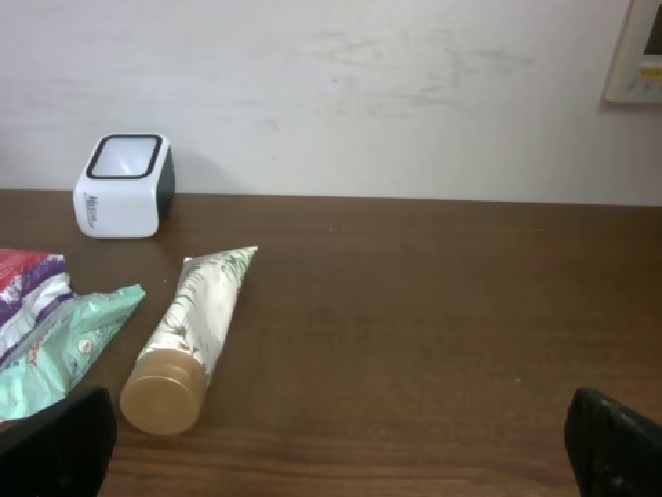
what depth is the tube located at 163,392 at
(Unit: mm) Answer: Roughly 269 millimeters.
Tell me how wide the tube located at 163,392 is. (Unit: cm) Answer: My estimate is 5.1 centimeters.
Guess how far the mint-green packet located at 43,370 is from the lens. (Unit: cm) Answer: 28.0 centimeters.
